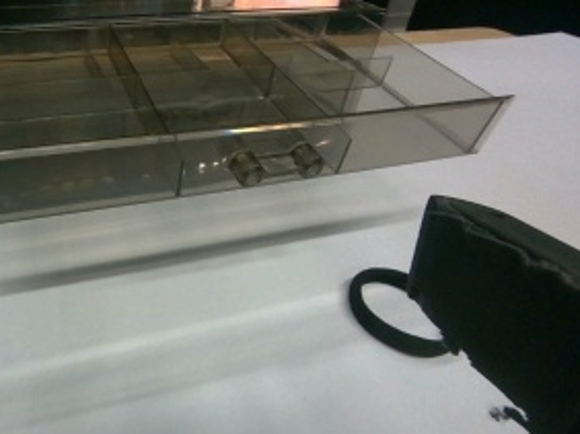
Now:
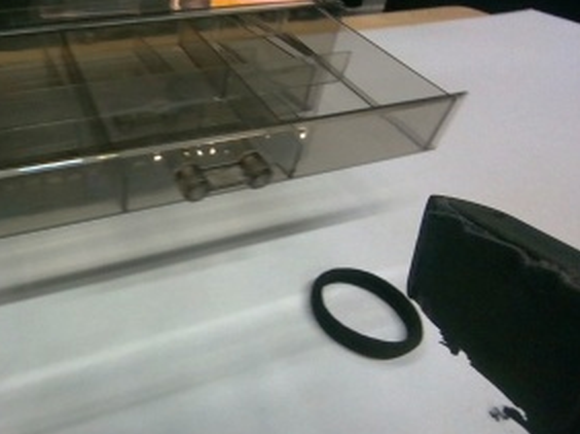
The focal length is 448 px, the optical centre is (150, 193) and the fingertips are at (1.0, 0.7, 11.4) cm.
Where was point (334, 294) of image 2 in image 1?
[372, 293]
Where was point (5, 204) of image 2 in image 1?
[57, 183]
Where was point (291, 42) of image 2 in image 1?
[328, 48]
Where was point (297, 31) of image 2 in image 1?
[335, 38]
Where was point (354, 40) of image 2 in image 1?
[397, 45]
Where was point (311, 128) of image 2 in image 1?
[360, 124]
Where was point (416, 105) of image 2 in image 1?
[463, 106]
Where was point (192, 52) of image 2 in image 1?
[234, 53]
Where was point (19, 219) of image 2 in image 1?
[72, 197]
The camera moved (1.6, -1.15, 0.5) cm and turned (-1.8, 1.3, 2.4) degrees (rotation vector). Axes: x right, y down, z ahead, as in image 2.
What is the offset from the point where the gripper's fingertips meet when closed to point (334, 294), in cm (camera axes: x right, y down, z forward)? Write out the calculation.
In image 1: (372, 293)
Lens distortion: small
With the camera's turn undone = (372, 293) rotated by (1.8, -1.3, -2.4) degrees = (362, 268)
Disparity in x = 362 - 334 = 28 px
Pixels from centre = 362 - 150 = 212 px
Depth = (focal length * move right - pixels from centre * move ahead) / disparity = (448 * 1.6 - 212 * 0.5) / 28 = (716.8 - 106) / 28 = 610.8 / 28 = 21.8 cm
Right of the camera = (x - centre x) * depth / focal length = (334 - 150) * 21.8 / 448 = 9.0 cm
Down from the camera = (y - centre y) * depth / focal length = (294 - 193) * 21.8 / 448 = 4.9 cm
Offset = (right, down, depth) - fingertips = (9.0, 4.9, 21.8) - (1.0, 0.7, 11.4) = (8.0, 4.2, 10.4) cm
Between the fingers? no
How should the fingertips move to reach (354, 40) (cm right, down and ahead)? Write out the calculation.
In image 1: (397, 45)
Lens distortion: small
With the camera's turn undone = (397, 45) rotated by (1.8, -1.3, -2.4) degrees = (380, 21)
Disparity in x = 380 - 354 = 26 px
Pixels from centre = 380 - 150 = 230 px
Depth = (focal length * move right - pixels from centre * move ahead) / disparity = (448 * 1.6 - 230 * 0.5) / 26 = (716.8 - 115) / 26 = 601.8 / 26 = 23.1 cm
Right of the camera ≈ 10.7 cm
Down from the camera ≈ -8.0 cm
Offset = (right, down, depth) - fingertips = (10.7, -8.0, 23.1) - (1.0, 0.7, 11.4) = (9.7, -8.7, 11.7) cm
Between the fingers? no
